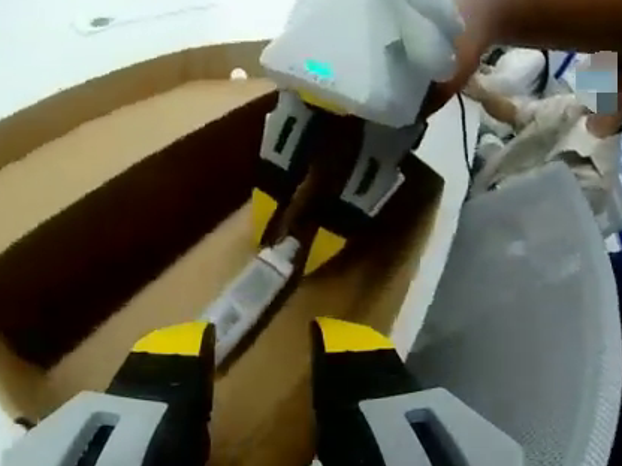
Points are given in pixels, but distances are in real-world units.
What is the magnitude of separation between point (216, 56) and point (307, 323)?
276mm

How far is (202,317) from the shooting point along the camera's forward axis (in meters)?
0.176

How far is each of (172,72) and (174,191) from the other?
0.189 meters

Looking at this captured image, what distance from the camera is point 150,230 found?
0.191 m

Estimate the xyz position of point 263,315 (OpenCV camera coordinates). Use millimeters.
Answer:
(-32, 60, 219)

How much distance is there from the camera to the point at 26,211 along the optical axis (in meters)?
0.111

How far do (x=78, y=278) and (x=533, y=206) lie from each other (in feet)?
1.410

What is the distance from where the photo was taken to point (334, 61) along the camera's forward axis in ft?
0.334

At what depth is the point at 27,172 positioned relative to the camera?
0.490ft

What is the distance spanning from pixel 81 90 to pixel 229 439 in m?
0.307

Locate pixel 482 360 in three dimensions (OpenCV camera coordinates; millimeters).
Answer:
(144, 110, 219)

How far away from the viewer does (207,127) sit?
7.12 inches

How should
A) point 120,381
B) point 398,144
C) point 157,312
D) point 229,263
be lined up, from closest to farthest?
point 120,381 < point 398,144 < point 157,312 < point 229,263

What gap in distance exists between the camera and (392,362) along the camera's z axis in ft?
0.263

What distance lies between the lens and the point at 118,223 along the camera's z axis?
157 mm

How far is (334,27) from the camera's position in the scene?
9.7 cm

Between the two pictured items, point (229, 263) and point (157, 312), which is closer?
point (157, 312)

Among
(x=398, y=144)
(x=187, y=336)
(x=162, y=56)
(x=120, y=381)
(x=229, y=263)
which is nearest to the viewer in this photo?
(x=120, y=381)

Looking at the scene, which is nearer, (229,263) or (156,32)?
(229,263)

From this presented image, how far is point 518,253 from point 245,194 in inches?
11.02

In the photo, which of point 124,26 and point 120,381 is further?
point 124,26

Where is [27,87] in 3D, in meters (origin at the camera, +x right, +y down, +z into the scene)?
(-0.324, -0.156, 0.222)

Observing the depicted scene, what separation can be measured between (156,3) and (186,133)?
49.3cm
